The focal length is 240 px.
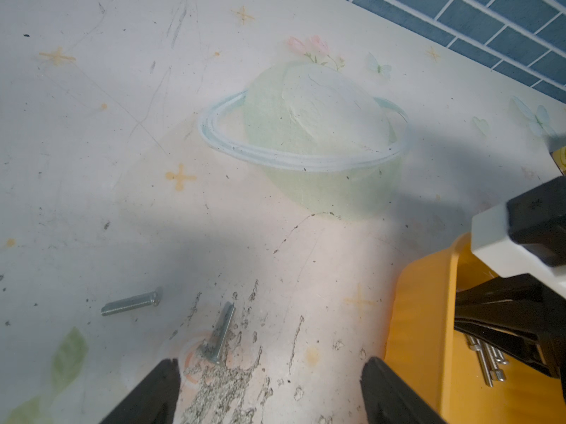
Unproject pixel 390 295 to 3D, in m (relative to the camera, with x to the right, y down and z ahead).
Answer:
(0.101, 0.075, 0.227)

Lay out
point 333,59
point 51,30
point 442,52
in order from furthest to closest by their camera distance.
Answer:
point 442,52 → point 333,59 → point 51,30

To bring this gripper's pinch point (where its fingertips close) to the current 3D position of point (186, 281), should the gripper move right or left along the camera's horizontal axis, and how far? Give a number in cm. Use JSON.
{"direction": "left", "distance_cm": 6.5}

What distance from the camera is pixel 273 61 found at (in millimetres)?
281

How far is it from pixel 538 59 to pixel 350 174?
0.559 metres

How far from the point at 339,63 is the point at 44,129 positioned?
0.317 m

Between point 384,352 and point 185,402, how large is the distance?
0.530ft

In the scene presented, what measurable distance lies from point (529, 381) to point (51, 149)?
1.471 ft

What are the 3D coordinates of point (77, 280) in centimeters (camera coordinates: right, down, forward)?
(-13.3, 4.1, 14.4)

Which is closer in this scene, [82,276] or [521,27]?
[82,276]

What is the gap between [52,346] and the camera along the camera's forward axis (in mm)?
128

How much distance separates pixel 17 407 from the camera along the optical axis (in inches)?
4.49

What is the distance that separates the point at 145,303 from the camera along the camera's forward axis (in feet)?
0.496

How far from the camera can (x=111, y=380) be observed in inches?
5.21

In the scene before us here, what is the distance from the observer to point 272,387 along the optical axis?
0.164 m

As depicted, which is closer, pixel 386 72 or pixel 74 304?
pixel 74 304

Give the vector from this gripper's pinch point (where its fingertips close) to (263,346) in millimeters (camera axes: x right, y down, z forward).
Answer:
(-9, 38, 79)

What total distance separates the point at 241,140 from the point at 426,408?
8.40 inches

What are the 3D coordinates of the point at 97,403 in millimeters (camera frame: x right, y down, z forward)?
(-109, 105, 126)

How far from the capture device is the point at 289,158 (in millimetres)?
240

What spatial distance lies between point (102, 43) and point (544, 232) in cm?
33.2

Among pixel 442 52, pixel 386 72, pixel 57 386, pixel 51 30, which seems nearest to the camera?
pixel 57 386

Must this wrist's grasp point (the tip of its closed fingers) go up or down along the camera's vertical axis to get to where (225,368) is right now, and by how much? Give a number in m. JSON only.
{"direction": "down", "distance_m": 0.046}

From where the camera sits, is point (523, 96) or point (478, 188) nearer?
point (478, 188)

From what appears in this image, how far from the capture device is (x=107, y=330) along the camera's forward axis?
14.0 centimetres

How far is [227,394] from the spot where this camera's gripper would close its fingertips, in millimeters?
90

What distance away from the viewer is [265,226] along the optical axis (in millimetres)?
205
